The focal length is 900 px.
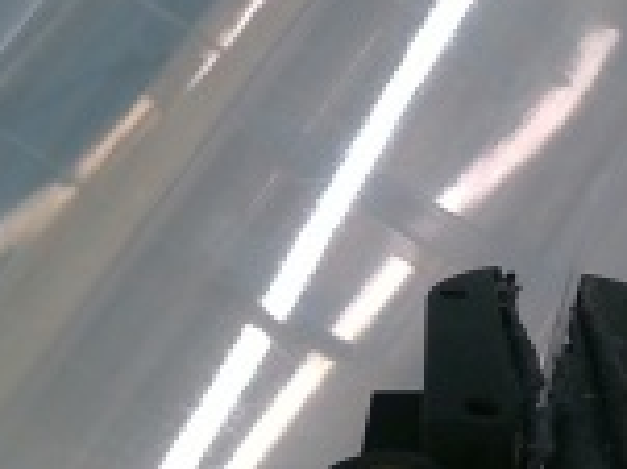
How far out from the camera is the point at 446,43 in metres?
0.357

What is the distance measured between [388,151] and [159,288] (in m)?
0.100

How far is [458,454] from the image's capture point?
0.079 m

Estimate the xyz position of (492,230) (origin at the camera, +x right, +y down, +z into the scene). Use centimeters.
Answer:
(6.4, -0.2, 31.9)

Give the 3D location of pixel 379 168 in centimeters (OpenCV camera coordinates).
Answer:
(2.6, -2.5, 34.4)

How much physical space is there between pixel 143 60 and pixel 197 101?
0.111 feet

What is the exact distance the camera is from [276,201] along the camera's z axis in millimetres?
351

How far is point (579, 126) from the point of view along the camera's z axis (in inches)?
12.80

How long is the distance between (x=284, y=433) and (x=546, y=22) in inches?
7.27

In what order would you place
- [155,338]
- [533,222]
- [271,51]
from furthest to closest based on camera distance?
[271,51]
[155,338]
[533,222]

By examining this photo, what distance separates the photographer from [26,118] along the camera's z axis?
40.0 centimetres

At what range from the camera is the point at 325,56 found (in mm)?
372

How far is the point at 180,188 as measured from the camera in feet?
1.200

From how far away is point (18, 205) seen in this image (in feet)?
1.258

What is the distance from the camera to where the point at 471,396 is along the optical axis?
3.29 inches

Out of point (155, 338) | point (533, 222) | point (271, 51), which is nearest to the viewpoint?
point (533, 222)

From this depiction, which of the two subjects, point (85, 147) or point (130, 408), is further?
point (85, 147)

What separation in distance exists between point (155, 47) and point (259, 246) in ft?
0.350

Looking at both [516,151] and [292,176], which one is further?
[292,176]

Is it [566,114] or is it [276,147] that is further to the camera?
[276,147]

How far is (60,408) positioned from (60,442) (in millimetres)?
12

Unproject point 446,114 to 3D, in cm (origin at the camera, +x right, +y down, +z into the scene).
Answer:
(5.1, -4.6, 34.5)

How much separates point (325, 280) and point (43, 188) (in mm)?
127
